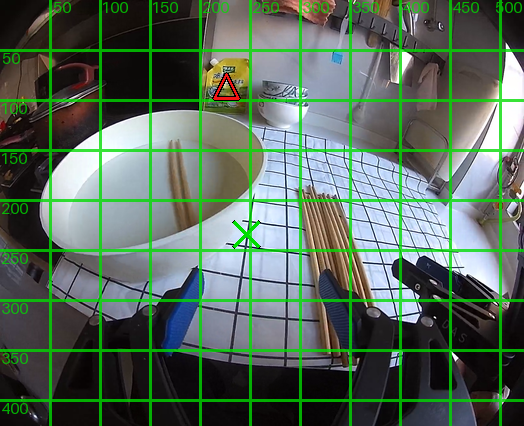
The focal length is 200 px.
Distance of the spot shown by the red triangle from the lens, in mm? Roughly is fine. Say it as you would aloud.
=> Four hundred seventy-six millimetres
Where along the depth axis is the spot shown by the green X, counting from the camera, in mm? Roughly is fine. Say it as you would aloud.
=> Two hundred thirty-four millimetres
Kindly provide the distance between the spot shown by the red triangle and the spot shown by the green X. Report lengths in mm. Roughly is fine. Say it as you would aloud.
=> Four hundred seventy-one millimetres
